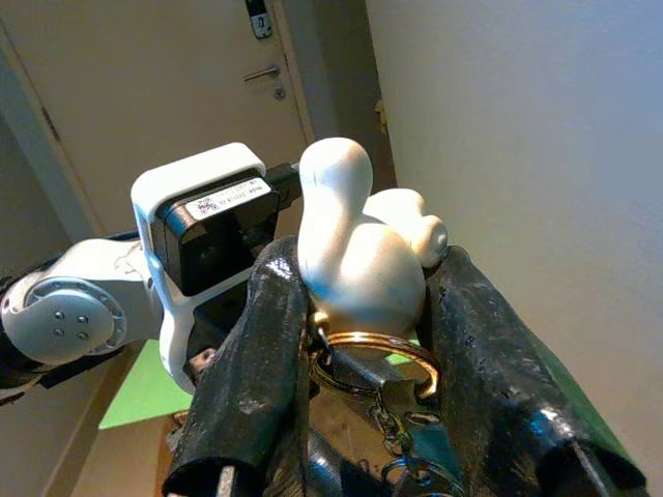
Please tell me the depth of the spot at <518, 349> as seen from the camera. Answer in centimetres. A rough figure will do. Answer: It's 6 centimetres away.
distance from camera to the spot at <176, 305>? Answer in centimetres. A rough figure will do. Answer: The spot at <176, 305> sits about 18 centimetres away.
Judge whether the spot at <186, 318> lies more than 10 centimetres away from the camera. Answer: Yes
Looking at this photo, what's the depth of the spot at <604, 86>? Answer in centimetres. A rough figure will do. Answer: Estimated at 32 centimetres.
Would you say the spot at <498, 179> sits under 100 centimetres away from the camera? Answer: Yes
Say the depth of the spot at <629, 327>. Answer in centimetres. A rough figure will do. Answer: 37 centimetres from the camera.
